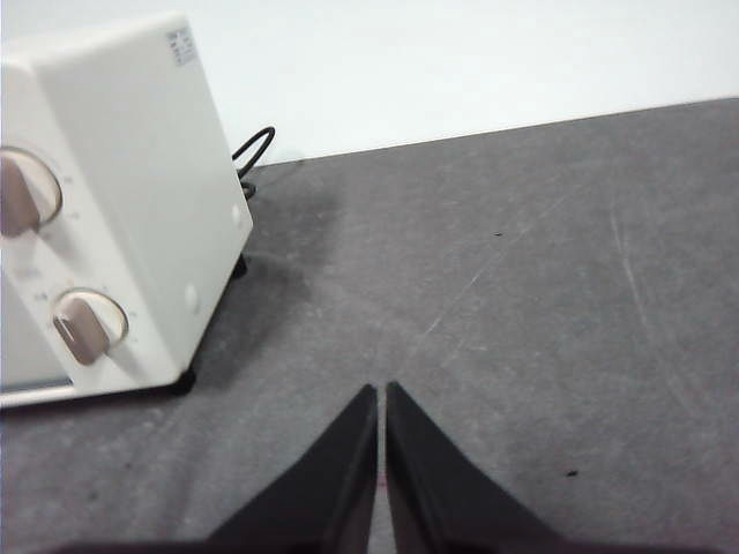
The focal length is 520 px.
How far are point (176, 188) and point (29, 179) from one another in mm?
99

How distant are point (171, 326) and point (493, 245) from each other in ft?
0.854

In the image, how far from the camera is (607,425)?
0.263m

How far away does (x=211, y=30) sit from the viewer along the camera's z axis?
62.5 centimetres

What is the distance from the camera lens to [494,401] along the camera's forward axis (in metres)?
0.288

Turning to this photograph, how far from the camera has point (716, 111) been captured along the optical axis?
624 millimetres

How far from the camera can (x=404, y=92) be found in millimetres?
662

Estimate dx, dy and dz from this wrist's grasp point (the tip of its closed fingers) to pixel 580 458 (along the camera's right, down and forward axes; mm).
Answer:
(95, 58, 126)

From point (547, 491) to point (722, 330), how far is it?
0.158m

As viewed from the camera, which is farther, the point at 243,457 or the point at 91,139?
the point at 243,457

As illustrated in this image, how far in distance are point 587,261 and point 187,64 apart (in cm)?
32.6

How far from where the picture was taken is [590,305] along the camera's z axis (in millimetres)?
346

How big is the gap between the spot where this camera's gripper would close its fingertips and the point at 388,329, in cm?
23.6

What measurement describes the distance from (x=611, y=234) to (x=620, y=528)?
10.22 inches

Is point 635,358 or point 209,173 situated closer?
point 635,358

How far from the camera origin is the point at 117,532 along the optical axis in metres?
0.253

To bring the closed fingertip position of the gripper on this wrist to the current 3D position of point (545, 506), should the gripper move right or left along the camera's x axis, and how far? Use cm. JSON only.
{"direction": "right", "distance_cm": 7.3}

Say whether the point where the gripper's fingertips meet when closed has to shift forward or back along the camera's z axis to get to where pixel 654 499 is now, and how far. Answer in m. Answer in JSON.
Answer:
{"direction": "forward", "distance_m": 0.103}

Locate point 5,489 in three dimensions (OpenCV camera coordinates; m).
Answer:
(-0.206, 0.119, 0.286)

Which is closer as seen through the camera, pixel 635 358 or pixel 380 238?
pixel 635 358

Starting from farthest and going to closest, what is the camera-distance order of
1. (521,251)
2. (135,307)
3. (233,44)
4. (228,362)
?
(233,44) > (521,251) > (228,362) > (135,307)

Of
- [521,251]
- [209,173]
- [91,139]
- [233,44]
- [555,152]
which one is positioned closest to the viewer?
[91,139]

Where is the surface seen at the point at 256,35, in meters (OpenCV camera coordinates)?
(-0.146, -0.289, 0.628)

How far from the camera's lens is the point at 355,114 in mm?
677

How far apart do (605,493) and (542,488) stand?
27 millimetres

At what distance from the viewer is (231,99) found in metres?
0.668

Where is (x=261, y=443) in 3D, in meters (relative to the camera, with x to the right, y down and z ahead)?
(-0.065, 0.093, 0.288)
